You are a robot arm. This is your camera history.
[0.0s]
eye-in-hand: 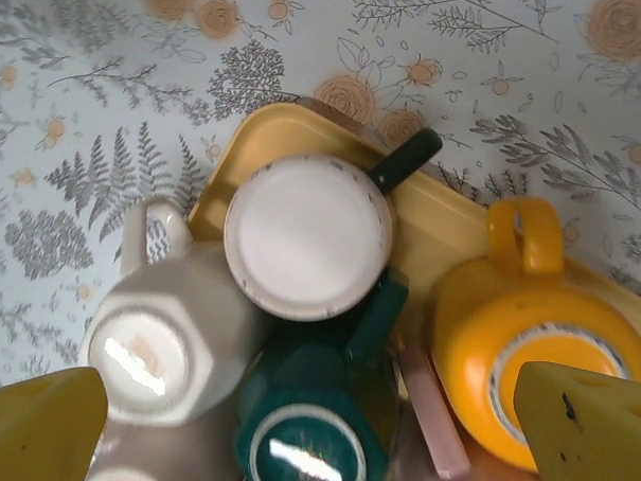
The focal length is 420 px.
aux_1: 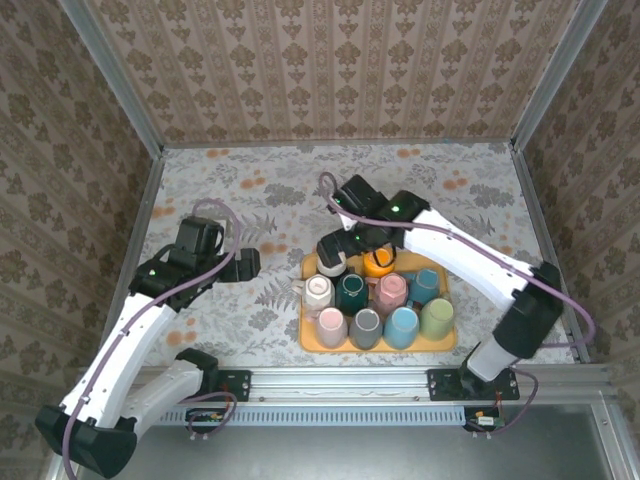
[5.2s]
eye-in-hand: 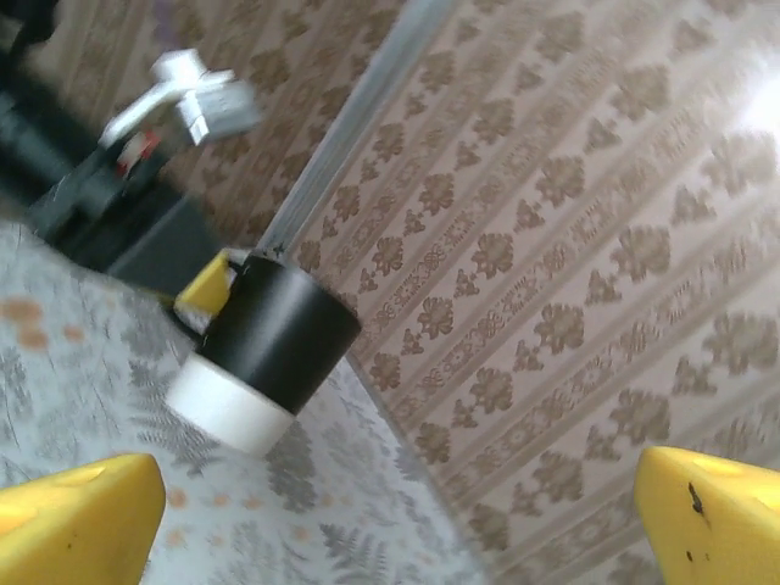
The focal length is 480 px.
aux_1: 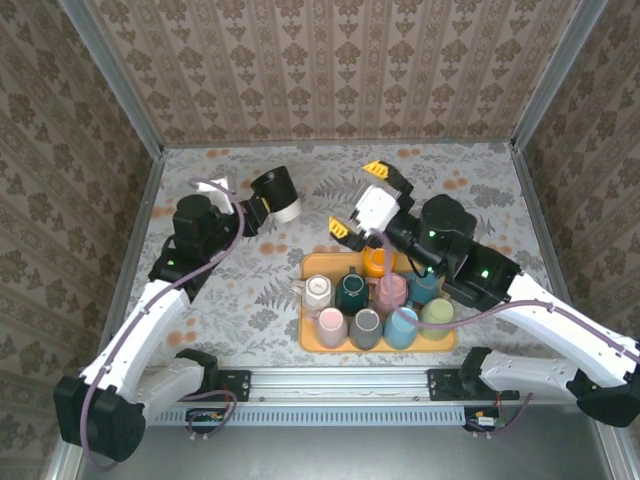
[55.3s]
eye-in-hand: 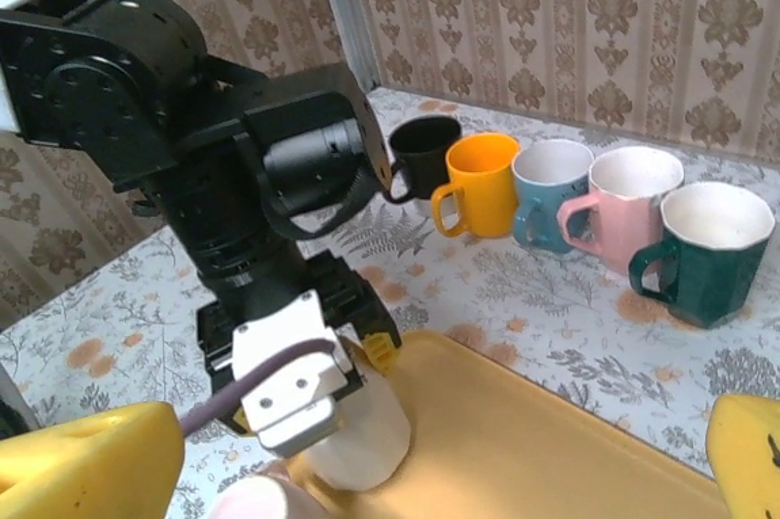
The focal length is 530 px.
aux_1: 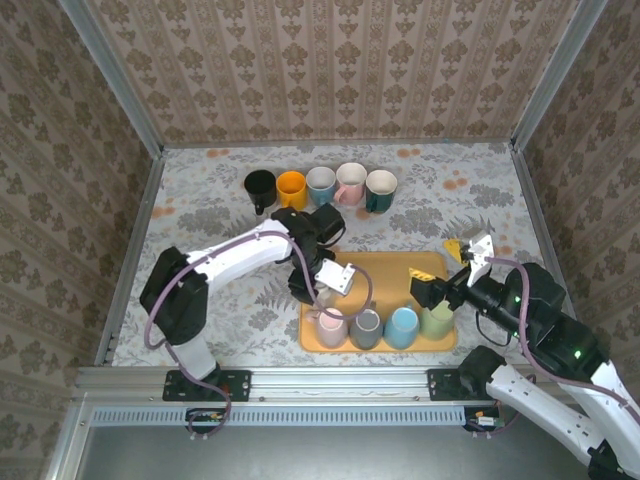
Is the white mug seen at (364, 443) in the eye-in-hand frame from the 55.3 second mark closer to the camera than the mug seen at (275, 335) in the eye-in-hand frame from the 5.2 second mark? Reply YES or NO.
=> NO
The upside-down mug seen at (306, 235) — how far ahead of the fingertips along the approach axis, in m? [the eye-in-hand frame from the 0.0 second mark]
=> 0.082
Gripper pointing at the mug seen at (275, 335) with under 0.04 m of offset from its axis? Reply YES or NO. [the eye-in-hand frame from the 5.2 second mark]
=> NO
